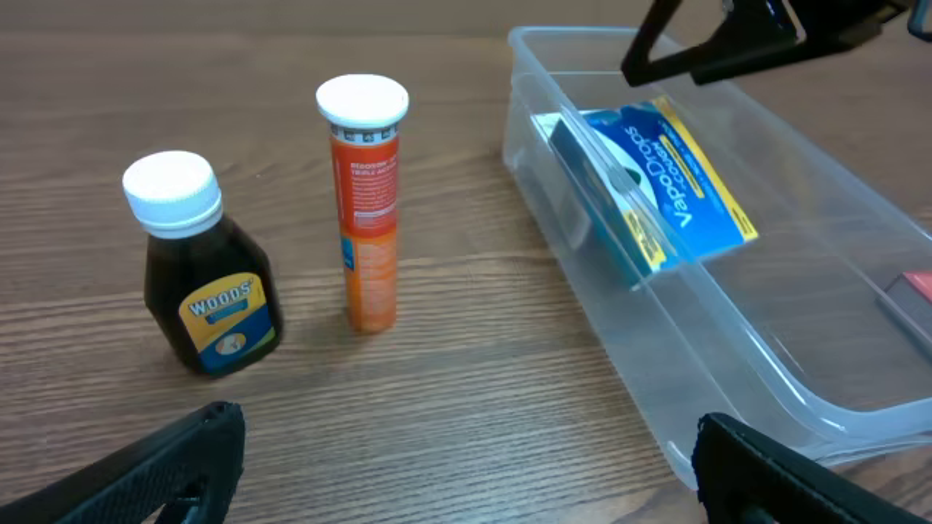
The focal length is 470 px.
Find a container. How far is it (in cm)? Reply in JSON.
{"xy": [688, 332], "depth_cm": 20.1}
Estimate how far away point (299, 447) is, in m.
0.216
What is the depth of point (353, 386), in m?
0.240
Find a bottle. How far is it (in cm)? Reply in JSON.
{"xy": [211, 299], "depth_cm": 19.9}
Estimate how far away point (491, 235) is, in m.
0.331
